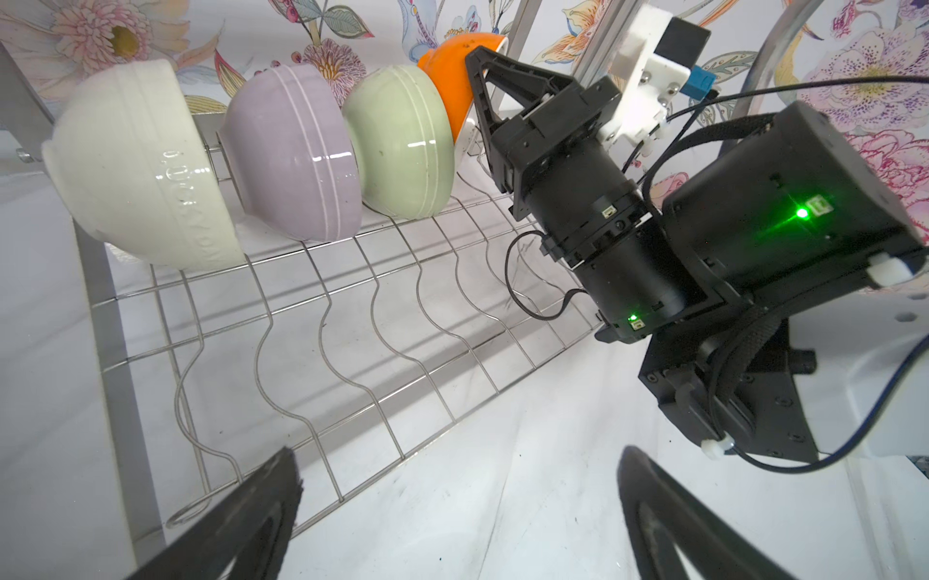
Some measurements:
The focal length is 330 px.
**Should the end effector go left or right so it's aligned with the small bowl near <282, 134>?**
left

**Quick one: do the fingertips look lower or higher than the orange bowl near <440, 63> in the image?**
Lower

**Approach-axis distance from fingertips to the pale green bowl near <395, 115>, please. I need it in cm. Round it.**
19

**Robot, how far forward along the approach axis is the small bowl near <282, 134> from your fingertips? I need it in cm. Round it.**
14

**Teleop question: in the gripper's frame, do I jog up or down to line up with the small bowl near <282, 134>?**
up

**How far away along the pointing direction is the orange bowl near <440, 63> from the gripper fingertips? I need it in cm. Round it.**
23

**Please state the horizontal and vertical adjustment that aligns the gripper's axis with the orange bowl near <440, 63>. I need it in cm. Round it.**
left by 1; up by 12

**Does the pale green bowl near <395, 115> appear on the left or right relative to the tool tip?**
left

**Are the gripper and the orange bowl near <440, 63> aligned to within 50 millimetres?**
No

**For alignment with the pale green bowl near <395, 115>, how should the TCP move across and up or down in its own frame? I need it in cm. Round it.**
left by 4; up by 8

